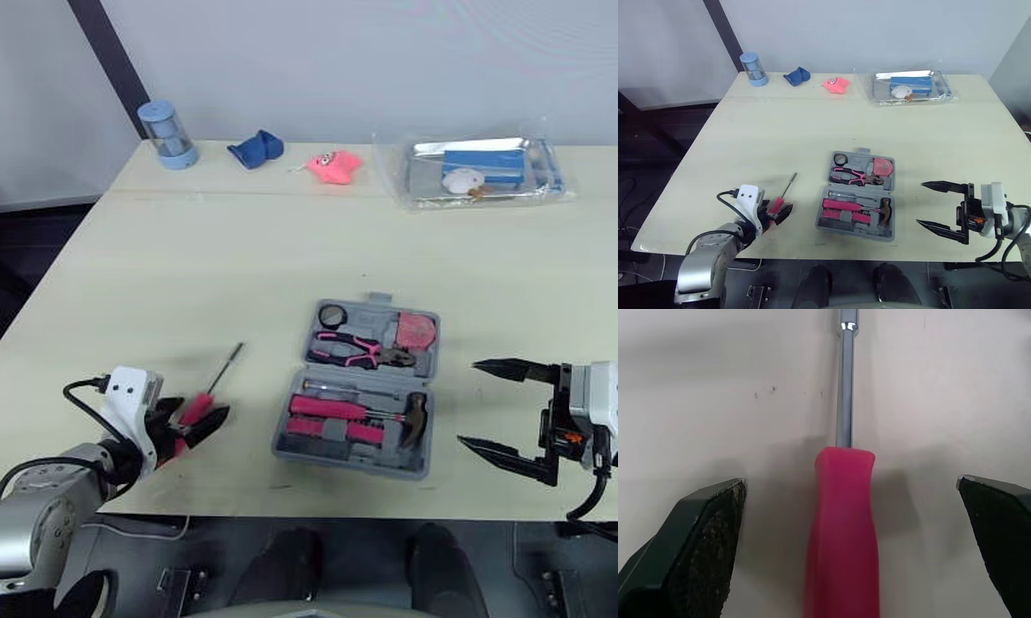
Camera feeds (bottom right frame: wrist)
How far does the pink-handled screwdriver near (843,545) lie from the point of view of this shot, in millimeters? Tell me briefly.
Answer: The pink-handled screwdriver near (843,545) lies at roughly 84 millimeters from the camera.
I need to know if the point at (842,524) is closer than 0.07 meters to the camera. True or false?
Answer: False.
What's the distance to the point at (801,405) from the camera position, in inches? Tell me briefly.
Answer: The depth of the point at (801,405) is 4.7 inches.
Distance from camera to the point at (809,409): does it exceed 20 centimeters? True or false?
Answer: False.
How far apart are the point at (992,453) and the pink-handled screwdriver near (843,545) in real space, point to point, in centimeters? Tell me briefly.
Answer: The distance separating the point at (992,453) and the pink-handled screwdriver near (843,545) is roughly 7.7 centimeters.
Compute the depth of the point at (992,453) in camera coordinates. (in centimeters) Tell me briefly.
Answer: The point at (992,453) sits 12.3 centimeters from the camera.
